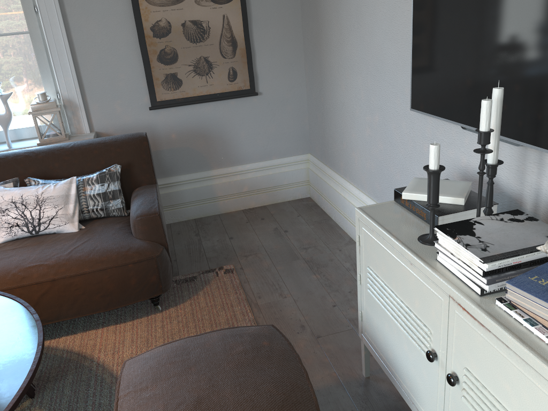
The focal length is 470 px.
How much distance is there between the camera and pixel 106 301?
2.33 meters

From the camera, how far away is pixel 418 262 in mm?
1327

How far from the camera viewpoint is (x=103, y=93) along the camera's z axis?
3.26m

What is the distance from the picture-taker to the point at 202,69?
334 centimetres

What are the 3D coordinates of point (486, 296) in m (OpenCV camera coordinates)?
(0.51, 0.23, 1.14)

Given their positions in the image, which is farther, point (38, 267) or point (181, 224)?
point (181, 224)

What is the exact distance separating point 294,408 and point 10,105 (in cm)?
287

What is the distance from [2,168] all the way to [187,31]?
146 cm

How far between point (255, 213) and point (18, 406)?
2.09 meters

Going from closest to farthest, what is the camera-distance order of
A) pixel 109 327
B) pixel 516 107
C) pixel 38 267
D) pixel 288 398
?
pixel 288 398, pixel 516 107, pixel 38 267, pixel 109 327

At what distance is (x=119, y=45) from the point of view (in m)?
3.18

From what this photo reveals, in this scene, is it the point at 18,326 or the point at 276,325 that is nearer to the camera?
the point at 18,326

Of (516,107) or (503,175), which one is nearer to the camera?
(516,107)

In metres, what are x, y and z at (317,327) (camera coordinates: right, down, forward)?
(0.21, 0.61, 2.30)

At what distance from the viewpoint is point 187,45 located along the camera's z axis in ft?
10.7

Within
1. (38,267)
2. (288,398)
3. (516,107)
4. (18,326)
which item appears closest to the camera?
(288,398)

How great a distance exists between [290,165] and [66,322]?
6.54ft

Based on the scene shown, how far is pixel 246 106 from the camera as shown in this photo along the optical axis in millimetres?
3550

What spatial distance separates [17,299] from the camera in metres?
1.85

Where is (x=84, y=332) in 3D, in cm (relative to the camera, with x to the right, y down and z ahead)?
(-97, 66, 243)

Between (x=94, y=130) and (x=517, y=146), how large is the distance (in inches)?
107

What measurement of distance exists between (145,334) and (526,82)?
1966 mm

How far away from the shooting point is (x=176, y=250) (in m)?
3.21
